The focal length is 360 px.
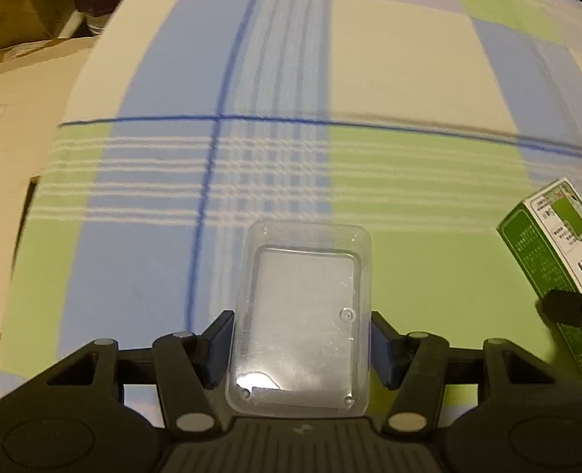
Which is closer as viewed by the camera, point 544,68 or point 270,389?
point 270,389

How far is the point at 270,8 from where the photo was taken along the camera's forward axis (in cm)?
27.6

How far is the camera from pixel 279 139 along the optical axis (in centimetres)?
21.8

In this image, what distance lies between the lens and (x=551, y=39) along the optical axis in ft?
0.977

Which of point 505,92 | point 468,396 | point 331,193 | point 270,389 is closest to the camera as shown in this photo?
point 270,389

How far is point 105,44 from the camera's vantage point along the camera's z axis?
0.256 m

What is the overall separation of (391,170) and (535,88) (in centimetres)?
19.1

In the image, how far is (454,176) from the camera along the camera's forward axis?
0.211 metres

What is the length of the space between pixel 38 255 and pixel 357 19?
305 millimetres

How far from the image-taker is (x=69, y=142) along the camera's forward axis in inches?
8.43

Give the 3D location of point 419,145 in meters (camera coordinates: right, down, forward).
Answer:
(0.083, -0.059, 0.220)

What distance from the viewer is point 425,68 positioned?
0.826ft

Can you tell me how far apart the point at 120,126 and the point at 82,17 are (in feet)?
3.162

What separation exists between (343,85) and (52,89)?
698 mm

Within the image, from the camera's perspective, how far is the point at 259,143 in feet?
0.709

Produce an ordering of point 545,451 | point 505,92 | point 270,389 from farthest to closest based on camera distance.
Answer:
point 505,92 > point 270,389 > point 545,451

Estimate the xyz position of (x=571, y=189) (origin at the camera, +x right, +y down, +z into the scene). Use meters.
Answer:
(0.177, -0.029, 0.178)

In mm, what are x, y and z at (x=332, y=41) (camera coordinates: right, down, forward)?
(32, -155, 258)

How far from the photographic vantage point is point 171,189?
0.661 feet

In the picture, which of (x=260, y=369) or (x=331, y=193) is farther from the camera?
(x=331, y=193)

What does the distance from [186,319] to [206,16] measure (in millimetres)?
254

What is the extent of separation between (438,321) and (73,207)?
220mm

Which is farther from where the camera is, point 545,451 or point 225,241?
point 225,241
